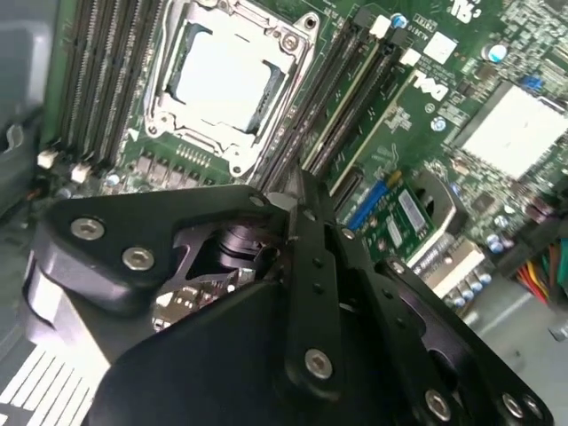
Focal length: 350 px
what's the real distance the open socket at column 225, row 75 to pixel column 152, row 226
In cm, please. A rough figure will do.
Roughly 13cm.
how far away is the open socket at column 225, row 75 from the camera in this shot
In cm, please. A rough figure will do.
19cm or so.
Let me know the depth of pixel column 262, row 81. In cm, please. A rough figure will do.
Roughly 19cm.
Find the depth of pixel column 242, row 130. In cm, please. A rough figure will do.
21cm.
